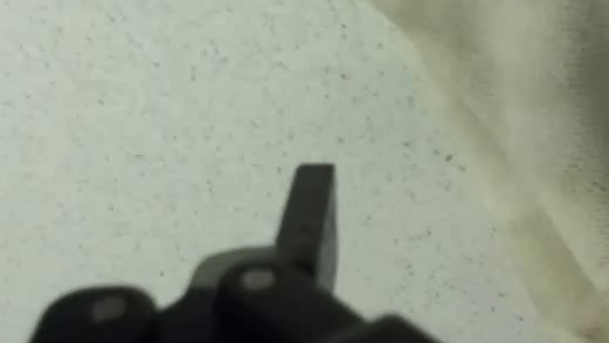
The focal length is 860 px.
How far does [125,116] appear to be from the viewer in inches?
13.03

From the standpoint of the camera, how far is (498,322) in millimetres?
322

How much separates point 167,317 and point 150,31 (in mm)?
194

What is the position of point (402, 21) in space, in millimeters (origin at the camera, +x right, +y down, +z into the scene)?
(30, -45, 255)

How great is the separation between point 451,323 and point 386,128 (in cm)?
9.1

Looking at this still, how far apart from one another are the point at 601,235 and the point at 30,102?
0.725 feet

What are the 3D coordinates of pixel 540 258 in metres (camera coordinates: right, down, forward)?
(0.079, 0.029, 0.283)

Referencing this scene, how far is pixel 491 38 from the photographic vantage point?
0.243 meters

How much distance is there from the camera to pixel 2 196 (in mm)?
394

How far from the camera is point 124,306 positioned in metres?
0.114

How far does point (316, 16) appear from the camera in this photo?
10.54 inches

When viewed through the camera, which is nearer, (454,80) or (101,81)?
(454,80)

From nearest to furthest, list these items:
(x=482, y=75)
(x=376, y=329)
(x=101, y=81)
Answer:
(x=376, y=329) → (x=482, y=75) → (x=101, y=81)

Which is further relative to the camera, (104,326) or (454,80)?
(454,80)

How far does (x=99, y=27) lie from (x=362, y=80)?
0.098 meters

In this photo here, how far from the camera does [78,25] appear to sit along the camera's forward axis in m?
0.311

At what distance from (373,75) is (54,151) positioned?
0.498ft

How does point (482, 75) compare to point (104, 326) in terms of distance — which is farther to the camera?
point (482, 75)

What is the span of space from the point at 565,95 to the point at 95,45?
0.167m

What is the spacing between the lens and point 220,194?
1.108 feet

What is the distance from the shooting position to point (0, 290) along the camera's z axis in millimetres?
443

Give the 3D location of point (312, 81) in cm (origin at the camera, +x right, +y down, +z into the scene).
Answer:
(0.3, -3.0, 28.5)

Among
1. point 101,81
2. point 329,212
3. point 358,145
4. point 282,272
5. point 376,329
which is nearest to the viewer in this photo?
point 376,329
